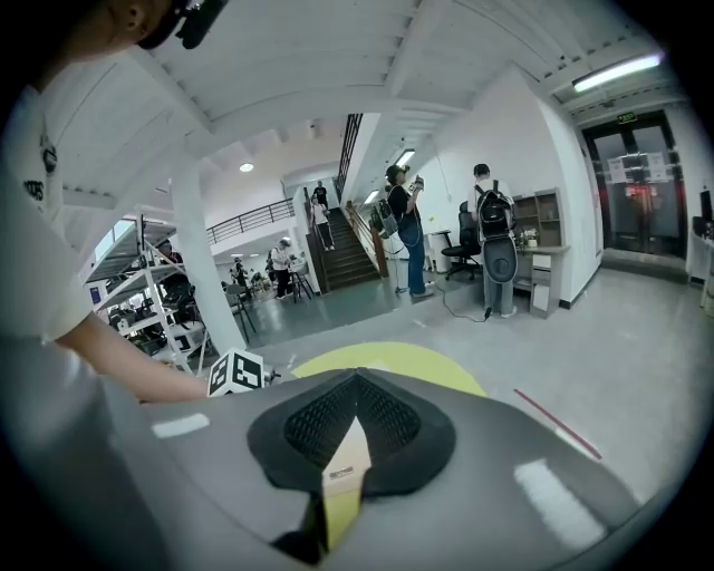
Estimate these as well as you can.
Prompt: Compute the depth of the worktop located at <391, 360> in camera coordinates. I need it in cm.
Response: 51

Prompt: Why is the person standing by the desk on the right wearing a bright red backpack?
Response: The backpack that person is wearing is black, not bright red.

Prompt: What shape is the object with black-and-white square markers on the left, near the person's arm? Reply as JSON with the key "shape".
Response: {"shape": "cube"}

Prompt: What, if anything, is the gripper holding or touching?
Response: Nothing that can be clearly seen

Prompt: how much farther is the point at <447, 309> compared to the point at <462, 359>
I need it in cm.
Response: 73

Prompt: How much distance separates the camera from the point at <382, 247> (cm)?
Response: 344

